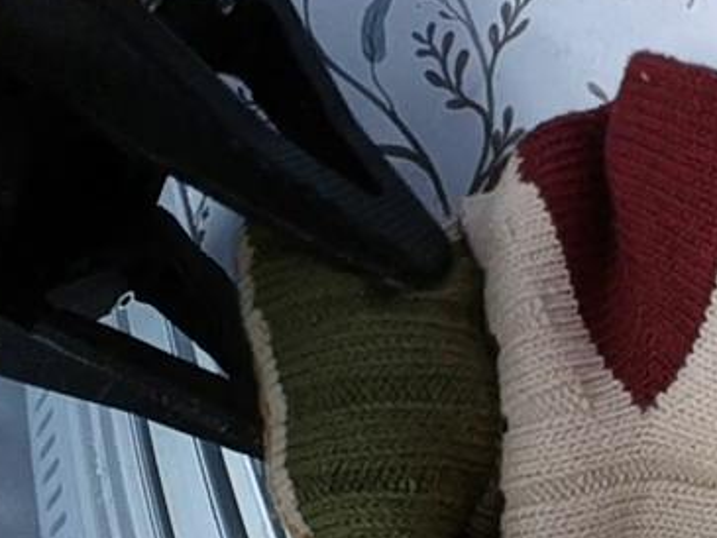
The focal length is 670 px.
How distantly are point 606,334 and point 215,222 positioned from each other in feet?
0.42

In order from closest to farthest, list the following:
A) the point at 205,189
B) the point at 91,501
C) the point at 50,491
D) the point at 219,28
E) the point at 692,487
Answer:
the point at 692,487, the point at 205,189, the point at 219,28, the point at 91,501, the point at 50,491

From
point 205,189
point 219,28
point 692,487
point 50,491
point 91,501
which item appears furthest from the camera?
point 50,491

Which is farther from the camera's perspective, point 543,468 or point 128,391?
point 128,391

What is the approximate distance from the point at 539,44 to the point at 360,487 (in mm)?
91

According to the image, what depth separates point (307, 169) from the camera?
9.6 cm

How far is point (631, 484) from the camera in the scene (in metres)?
0.08

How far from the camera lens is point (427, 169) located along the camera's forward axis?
0.451 feet

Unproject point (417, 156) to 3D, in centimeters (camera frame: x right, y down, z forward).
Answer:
(1.2, -2.4, 14.0)

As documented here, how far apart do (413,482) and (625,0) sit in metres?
0.09

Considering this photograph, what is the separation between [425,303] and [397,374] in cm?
1.2

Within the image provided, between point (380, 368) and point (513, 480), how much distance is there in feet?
0.08

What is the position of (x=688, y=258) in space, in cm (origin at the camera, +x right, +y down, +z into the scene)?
(4.0, -0.1, 7.4)

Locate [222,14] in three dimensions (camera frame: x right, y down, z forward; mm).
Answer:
(-26, -48, 119)

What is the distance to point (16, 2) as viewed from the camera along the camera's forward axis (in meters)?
0.08

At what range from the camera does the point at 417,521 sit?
0.08 meters

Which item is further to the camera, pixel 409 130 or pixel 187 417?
pixel 409 130

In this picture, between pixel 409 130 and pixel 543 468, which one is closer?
pixel 543 468

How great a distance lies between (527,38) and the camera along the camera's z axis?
0.417ft

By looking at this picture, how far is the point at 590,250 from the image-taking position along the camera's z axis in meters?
0.09

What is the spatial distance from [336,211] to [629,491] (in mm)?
55

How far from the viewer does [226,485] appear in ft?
0.51

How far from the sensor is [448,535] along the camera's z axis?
0.267 ft
